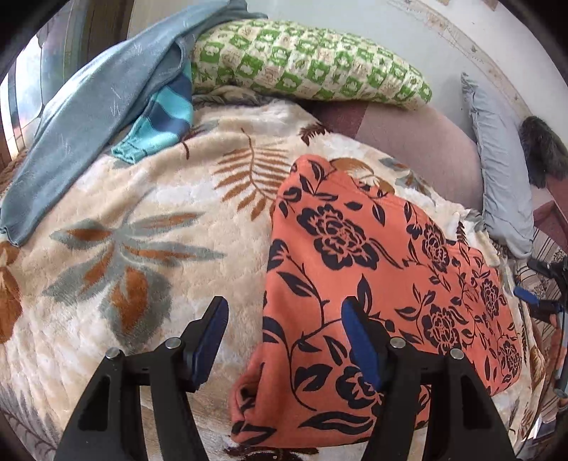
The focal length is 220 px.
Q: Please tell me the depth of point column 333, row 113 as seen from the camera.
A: approximately 437 mm
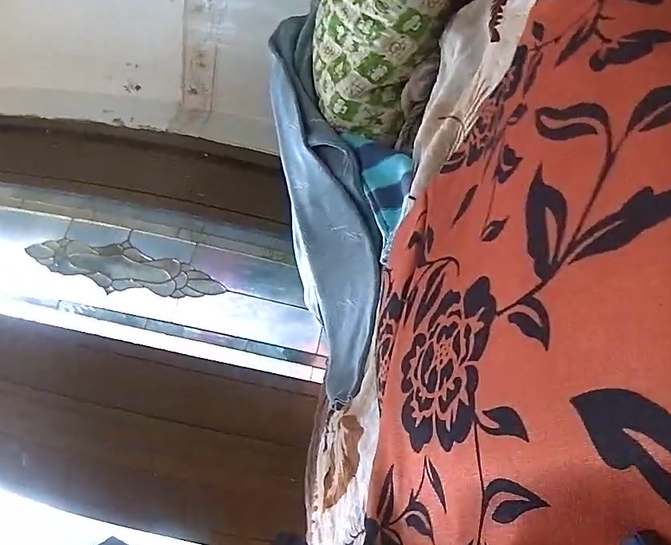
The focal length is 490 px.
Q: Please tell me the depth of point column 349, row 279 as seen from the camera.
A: approximately 671 mm
